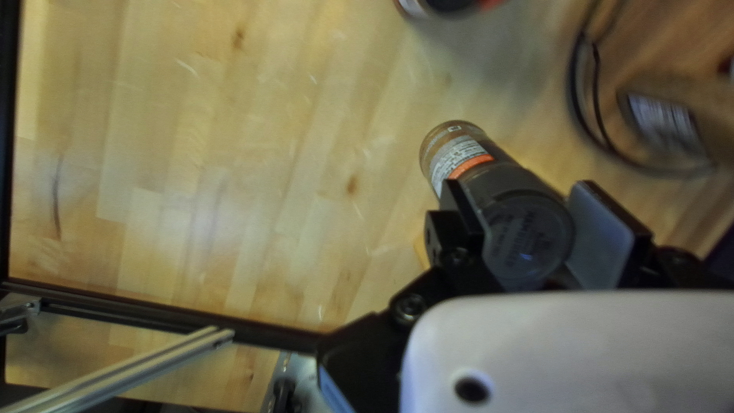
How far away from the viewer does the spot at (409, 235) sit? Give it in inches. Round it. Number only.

18

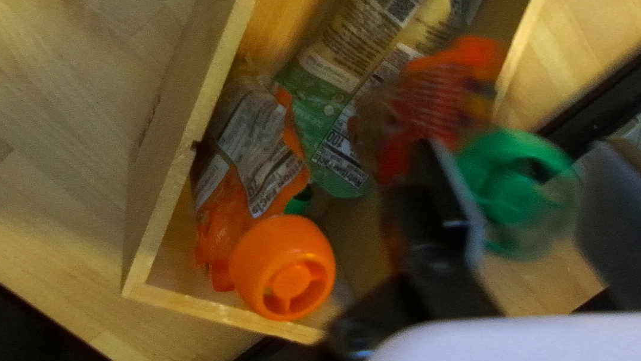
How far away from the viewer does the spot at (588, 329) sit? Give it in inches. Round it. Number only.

3

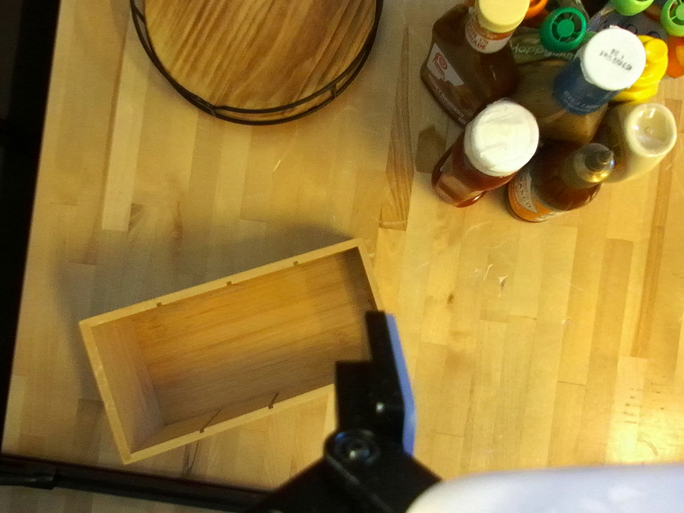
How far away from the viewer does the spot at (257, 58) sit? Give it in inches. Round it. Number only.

24

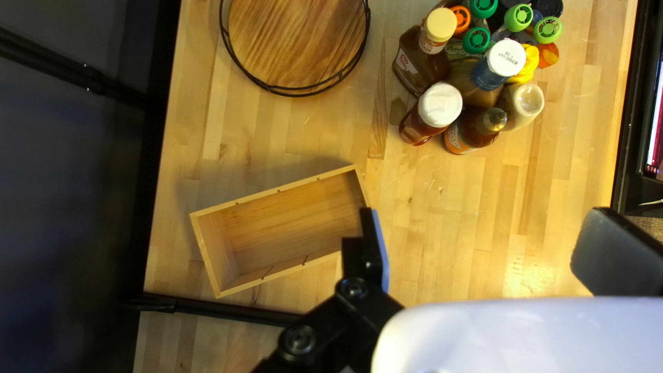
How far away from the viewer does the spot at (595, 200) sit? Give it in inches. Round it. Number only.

24

